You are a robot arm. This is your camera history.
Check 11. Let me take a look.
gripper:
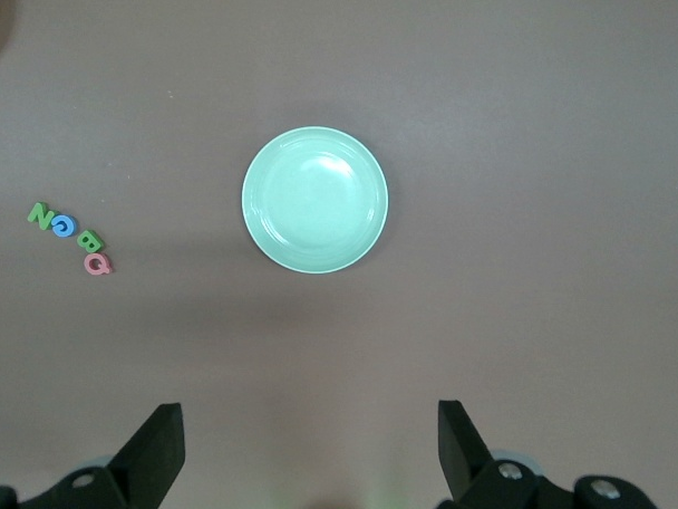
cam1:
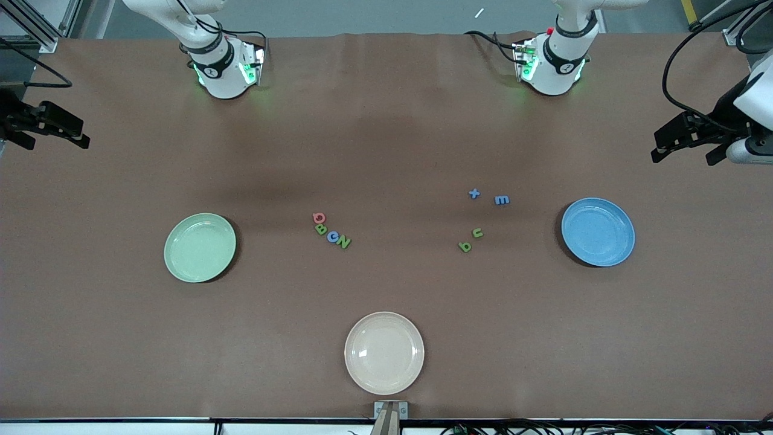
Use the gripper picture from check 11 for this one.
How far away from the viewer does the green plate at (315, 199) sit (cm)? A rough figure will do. 61 cm
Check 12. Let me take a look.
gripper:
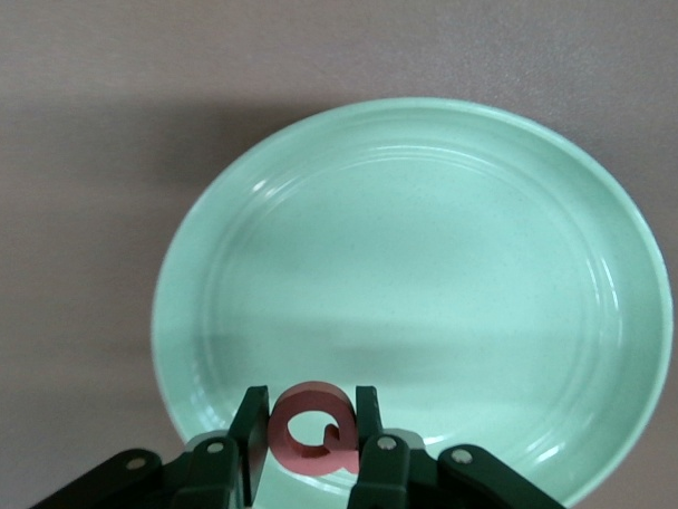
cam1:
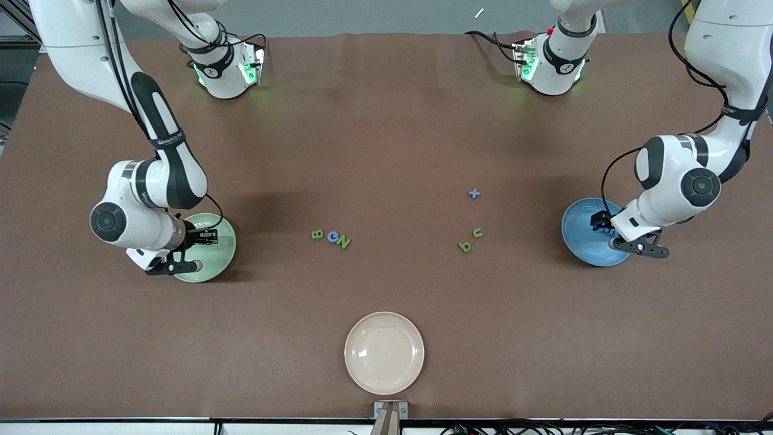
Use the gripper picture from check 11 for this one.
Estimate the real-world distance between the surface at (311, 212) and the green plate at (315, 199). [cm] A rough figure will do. 2 cm
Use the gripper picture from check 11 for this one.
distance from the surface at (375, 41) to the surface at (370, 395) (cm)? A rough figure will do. 51 cm
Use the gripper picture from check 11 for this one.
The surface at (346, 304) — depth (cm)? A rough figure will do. 63 cm
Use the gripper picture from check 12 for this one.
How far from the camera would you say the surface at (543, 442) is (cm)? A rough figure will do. 19 cm
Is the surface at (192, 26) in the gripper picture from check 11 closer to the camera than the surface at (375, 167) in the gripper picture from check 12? Nope
